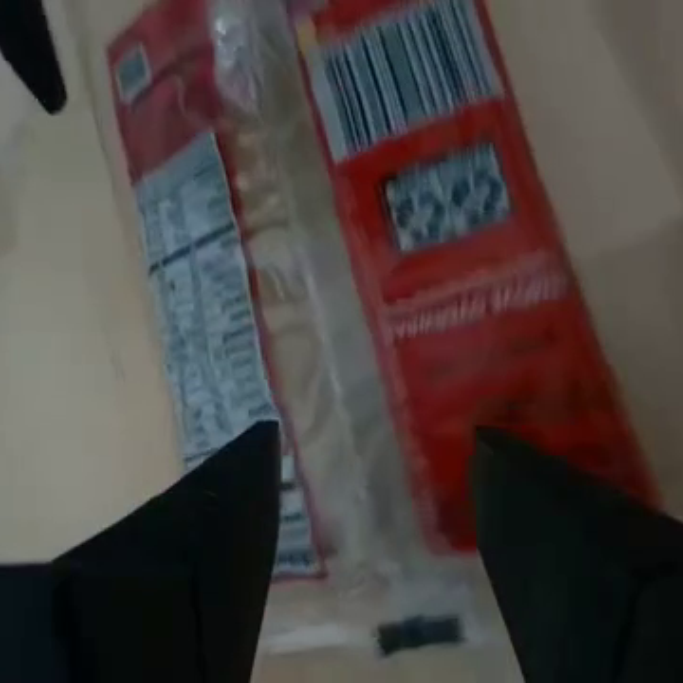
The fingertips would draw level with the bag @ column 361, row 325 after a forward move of 3.4 centimetres.
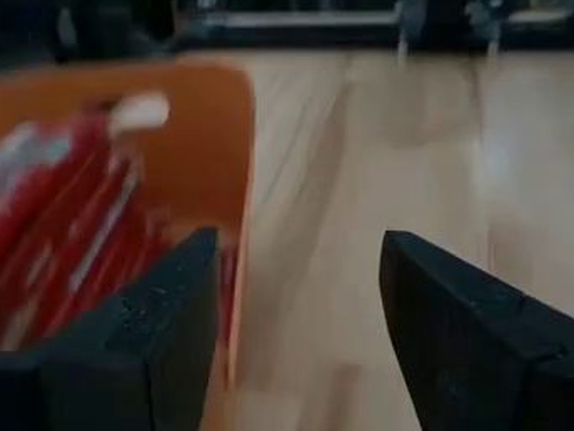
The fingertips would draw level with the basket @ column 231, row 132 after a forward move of 24.3 centimetres.
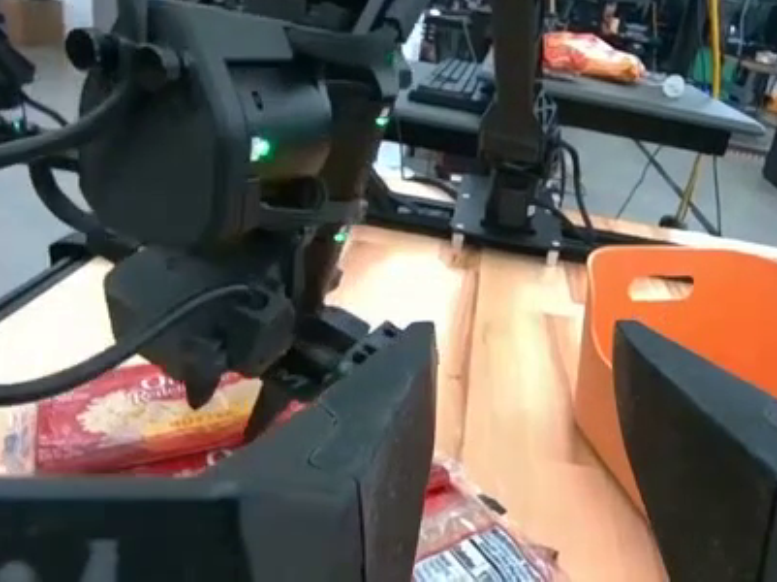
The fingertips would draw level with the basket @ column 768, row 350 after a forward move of 33.0 centimetres.
